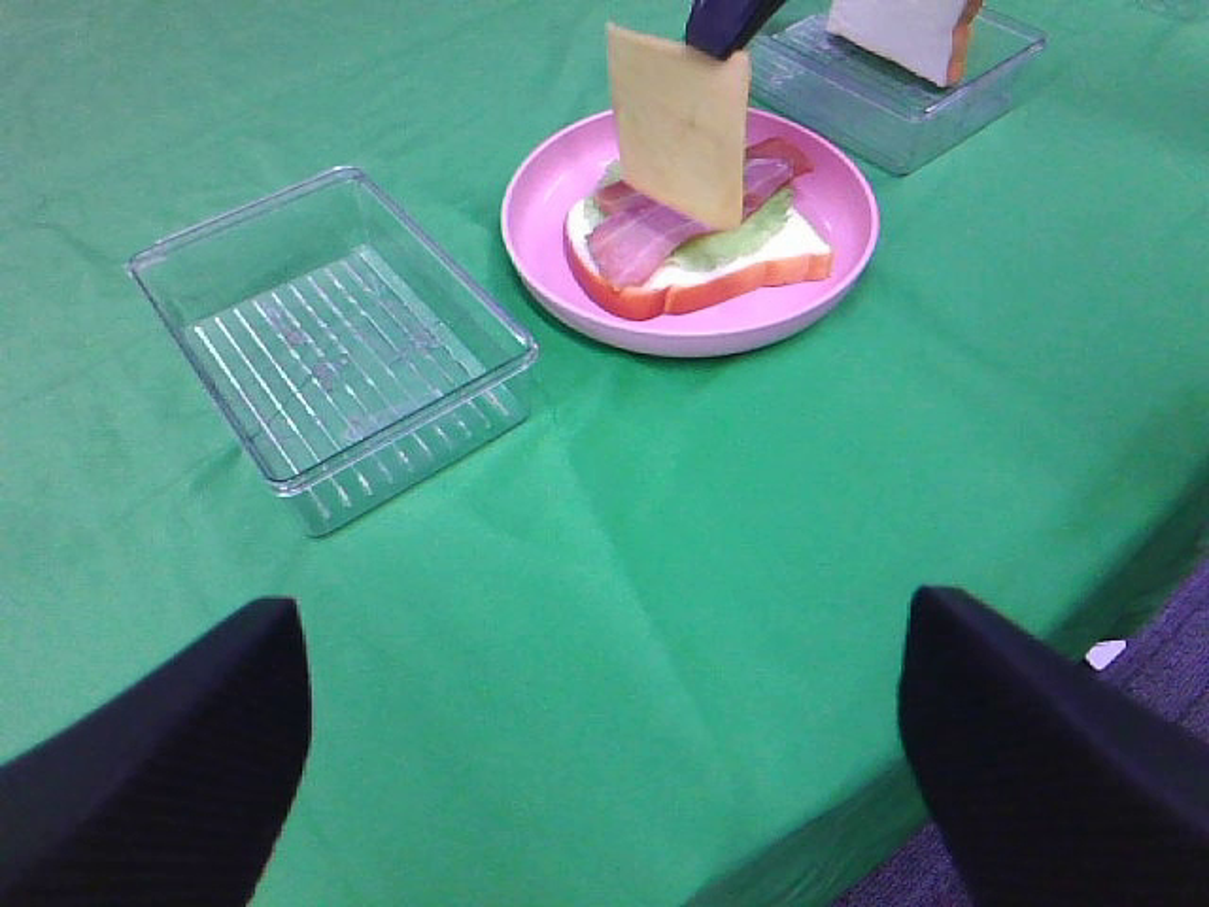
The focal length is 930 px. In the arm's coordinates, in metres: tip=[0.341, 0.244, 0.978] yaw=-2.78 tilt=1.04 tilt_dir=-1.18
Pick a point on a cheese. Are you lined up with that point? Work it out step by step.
Cheese: pixel (677, 99)
Going straight down, the gripper lands: below the image
Error right in the image: about 0.035 m
Error up in the image: about 0.358 m
Image right, in the arm's axes = (cos(yaw), sin(yaw)) = (cos(-2.78), sin(-2.78)) = (-0.935, -0.354)
Image up, in the arm's axes = (-sin(yaw), cos(yaw)) = (0.354, -0.935)
Move = error right * image right + error up * image up = 0.035 * (-0.935, -0.354) + 0.358 * (0.354, -0.935) = (0.094, -0.347) m
Goal = tip + move = (0.341, 0.244) + (0.094, -0.347) = (0.435, -0.103) m
Distance to move = sqrt(0.094^2 + (-0.347)^2) = 0.360 m
Lined up (within 0.02 m)? 0.360 >= 0.02, so no
